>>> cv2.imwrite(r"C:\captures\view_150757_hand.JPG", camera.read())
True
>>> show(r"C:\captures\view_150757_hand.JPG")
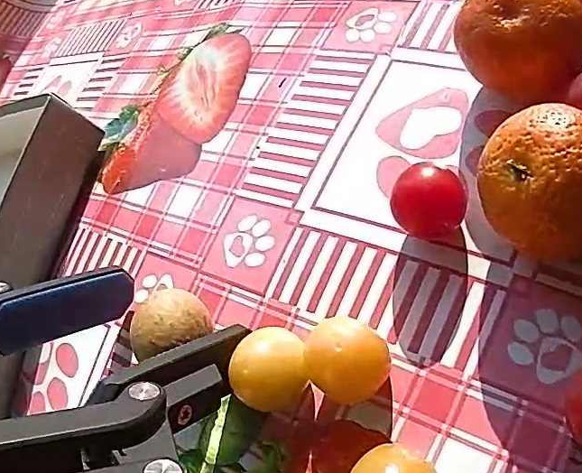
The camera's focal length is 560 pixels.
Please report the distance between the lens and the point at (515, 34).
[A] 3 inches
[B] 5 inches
[B]

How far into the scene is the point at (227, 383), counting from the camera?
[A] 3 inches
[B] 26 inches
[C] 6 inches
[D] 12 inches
[C]

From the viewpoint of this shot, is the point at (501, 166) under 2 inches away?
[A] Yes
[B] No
[B]

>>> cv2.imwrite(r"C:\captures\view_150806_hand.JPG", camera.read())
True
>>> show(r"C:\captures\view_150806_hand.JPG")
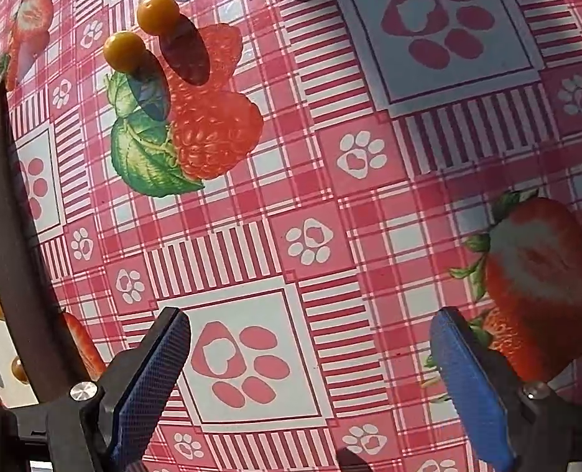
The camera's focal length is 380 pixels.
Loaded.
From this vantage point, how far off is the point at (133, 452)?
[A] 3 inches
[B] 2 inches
[A]

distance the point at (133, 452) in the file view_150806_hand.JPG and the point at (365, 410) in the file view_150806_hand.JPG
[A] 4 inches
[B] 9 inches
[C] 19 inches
[A]

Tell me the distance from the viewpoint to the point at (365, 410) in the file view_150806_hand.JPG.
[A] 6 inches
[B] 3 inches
[A]

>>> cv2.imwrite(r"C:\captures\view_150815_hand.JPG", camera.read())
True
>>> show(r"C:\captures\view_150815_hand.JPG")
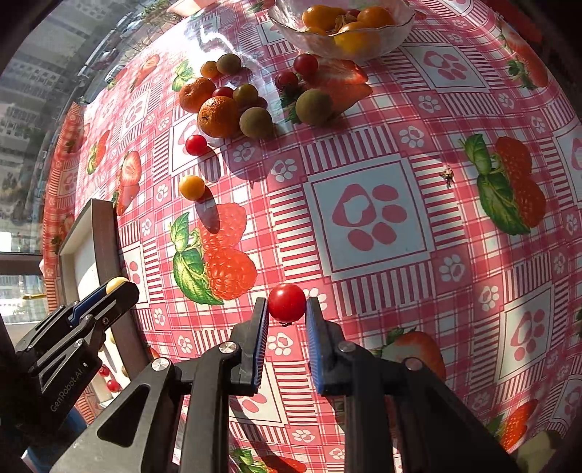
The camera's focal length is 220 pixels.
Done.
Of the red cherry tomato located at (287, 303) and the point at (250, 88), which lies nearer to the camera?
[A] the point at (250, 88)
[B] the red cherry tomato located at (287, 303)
[B]

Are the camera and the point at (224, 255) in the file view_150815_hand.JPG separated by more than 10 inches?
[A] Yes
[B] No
[B]

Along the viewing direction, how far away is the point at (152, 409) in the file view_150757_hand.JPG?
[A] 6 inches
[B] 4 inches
[B]

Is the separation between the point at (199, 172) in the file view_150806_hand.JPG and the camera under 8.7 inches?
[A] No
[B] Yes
[B]

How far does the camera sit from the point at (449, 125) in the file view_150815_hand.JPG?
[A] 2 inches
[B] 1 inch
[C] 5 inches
[C]

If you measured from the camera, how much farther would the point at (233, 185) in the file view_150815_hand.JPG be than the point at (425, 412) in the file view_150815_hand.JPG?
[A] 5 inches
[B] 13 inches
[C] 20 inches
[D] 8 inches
[A]

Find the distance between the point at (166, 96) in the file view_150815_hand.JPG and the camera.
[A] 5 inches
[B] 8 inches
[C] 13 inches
[B]

